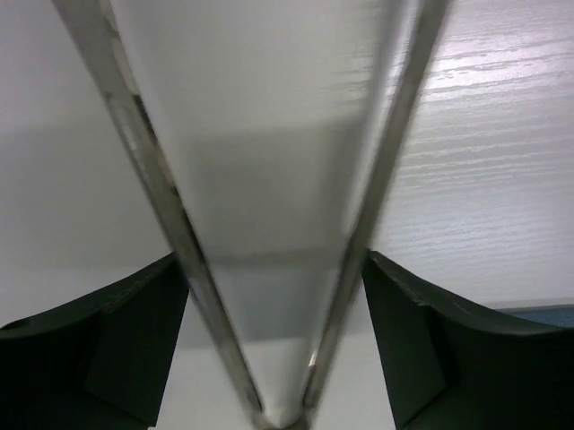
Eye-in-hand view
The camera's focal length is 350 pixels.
From the camera, how far is point (517, 115)?
Answer: Roughly 12.5 cm
How far is point (395, 209) from where the picture was taken?
Answer: Roughly 14.0 cm
As seen in the photo, which lies farther from the camera: point (131, 296) or point (203, 219)?
Answer: Point (203, 219)
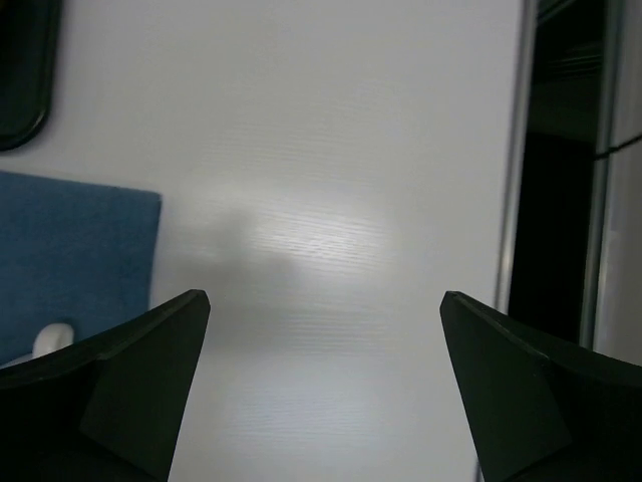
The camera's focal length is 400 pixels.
From the camera, how far is point (213, 159)?
Answer: Roughly 31.3 cm
How far is point (225, 428) from where the picture was taken?
Answer: Roughly 32.0 cm
As seen in the photo, which lies farther from the camera: point (128, 267) or point (467, 145)?
Answer: Point (467, 145)
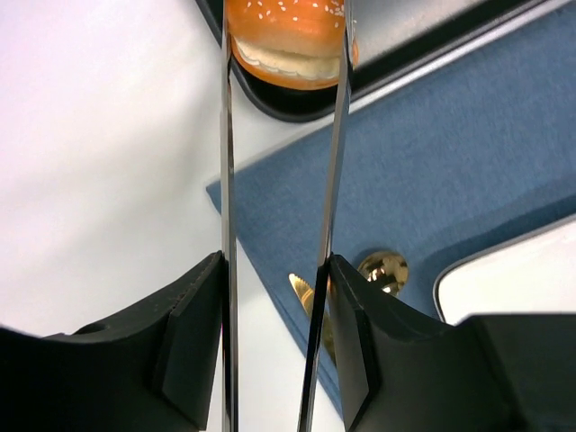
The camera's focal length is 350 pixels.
From the camera, how far is point (282, 255)?
Answer: Roughly 27.3 cm
How far is point (301, 303) from where the picture was taken?
Answer: Roughly 28.5 cm
As seen in the photo, which lies farther from the camera: point (360, 359) or point (296, 153)?
Answer: Point (296, 153)
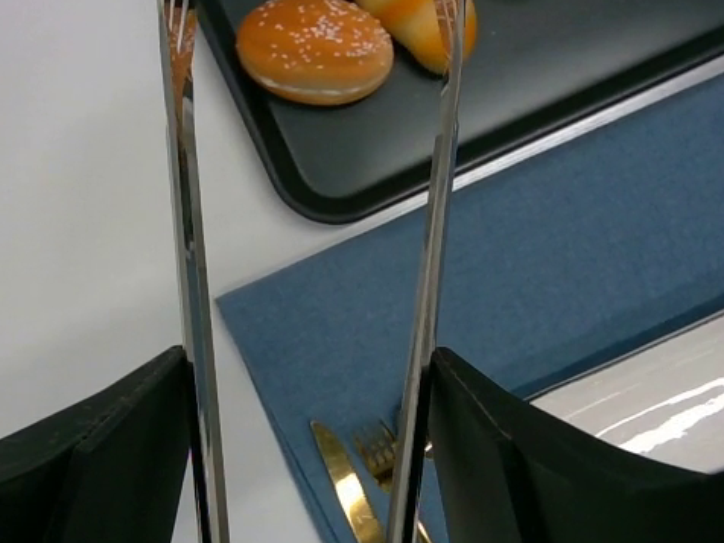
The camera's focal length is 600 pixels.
From the camera, how far is point (476, 539)?
Answer: Roughly 8.7 cm
How far is point (638, 391) from where the picture was taken?
Answer: Roughly 32.9 cm
As seen in the photo, which lies farther from the camera: point (143, 274) or point (502, 402)?
Answer: Point (143, 274)
